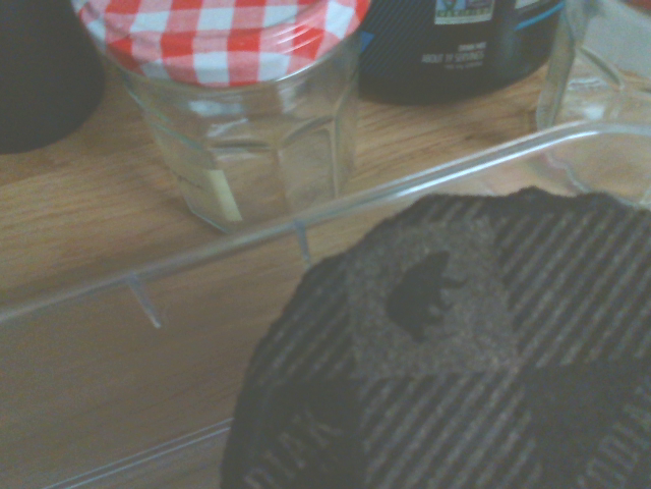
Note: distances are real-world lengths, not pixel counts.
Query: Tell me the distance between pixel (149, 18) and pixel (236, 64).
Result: Roughly 3.0 cm in a straight line.
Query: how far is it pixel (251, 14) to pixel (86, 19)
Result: About 5.1 cm.
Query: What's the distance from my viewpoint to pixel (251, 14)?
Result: About 18.5 cm.
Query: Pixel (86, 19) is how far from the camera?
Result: About 18.9 cm.
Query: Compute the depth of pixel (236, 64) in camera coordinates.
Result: Roughly 18.3 cm.
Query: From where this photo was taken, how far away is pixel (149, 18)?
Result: It's about 18.4 cm away.
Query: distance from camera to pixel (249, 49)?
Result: Looks like 18.2 cm.
